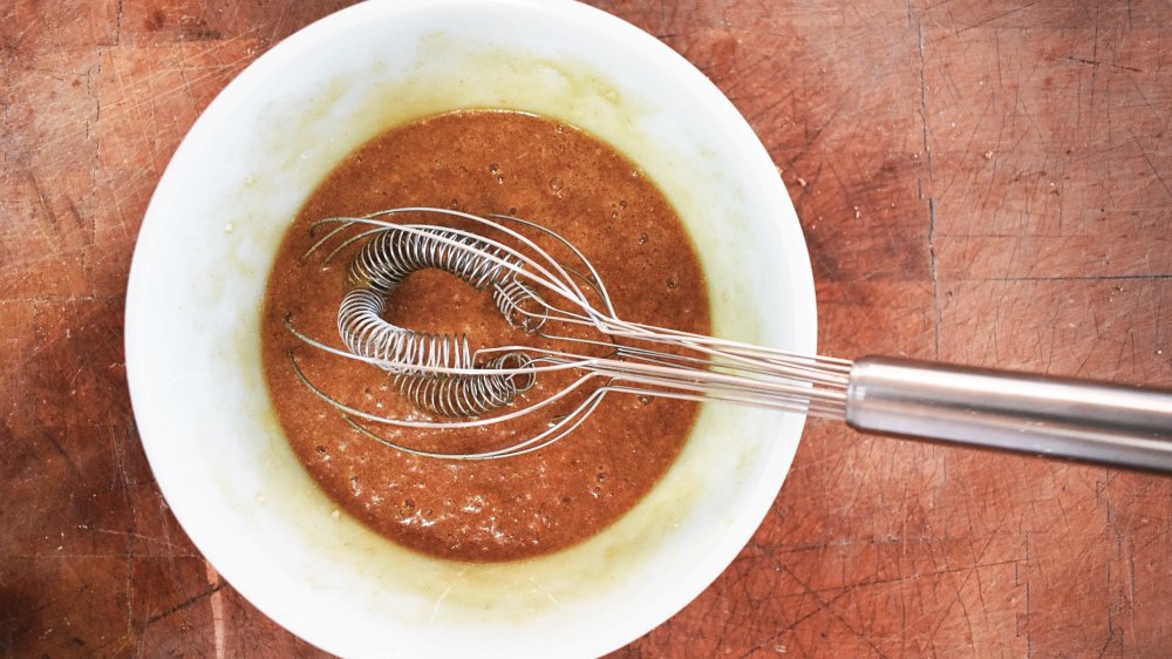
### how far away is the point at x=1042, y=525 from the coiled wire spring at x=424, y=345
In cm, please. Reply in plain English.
The segment joining the coiled wire spring at x=424, y=345 and the point at x=1042, y=525 has a length of 17.2 cm.

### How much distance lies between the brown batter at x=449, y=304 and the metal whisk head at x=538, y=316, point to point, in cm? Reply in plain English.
A string stretched from the brown batter at x=449, y=304 to the metal whisk head at x=538, y=316 would measure 3.1 cm.

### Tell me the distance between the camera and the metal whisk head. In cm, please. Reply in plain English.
The metal whisk head sits 26.5 cm from the camera.

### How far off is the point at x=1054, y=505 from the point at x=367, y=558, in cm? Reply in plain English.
The segment joining the point at x=367, y=558 and the point at x=1054, y=505 has a length of 18.4 cm.

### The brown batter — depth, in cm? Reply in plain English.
The distance between the camera and the brown batter comes out to 28.3 cm.

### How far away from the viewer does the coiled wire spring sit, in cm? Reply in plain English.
In camera coordinates, the coiled wire spring has a depth of 27.3 cm.

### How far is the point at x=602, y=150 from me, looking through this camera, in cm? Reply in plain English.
The point at x=602, y=150 is at a depth of 28.1 cm.

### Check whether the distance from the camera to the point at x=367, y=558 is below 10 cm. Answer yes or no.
No.

